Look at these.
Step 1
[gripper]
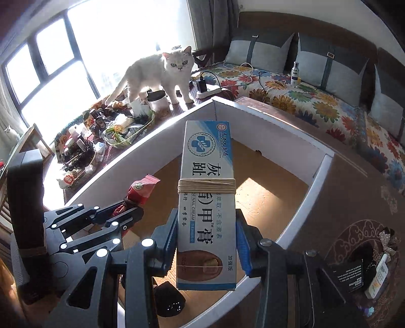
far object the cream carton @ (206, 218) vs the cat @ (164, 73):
the cat
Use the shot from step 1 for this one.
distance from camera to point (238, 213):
0.106 m
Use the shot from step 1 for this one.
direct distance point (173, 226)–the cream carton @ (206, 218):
0.023 m
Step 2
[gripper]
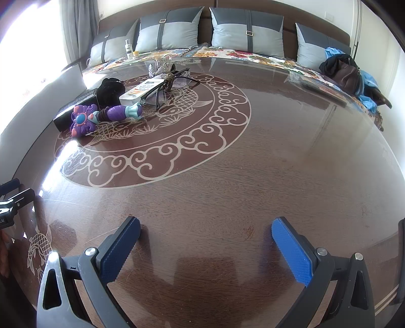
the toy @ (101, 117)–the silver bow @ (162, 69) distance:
0.168 m
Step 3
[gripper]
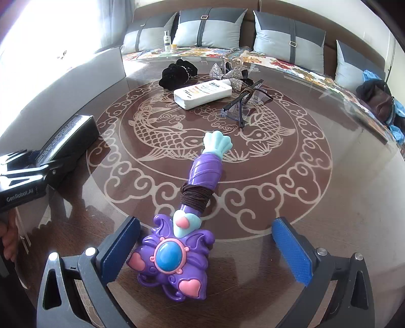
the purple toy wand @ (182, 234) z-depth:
0.088 m
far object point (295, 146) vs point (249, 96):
point (249, 96)
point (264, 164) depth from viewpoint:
0.147 m
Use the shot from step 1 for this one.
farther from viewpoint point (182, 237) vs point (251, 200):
point (251, 200)
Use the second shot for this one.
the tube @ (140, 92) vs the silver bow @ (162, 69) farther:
the silver bow
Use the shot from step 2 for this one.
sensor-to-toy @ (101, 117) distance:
0.171 m
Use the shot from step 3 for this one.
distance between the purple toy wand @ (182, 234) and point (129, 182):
0.079 m
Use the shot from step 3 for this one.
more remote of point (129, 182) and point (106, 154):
point (106, 154)
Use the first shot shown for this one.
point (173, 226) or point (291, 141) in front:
point (173, 226)
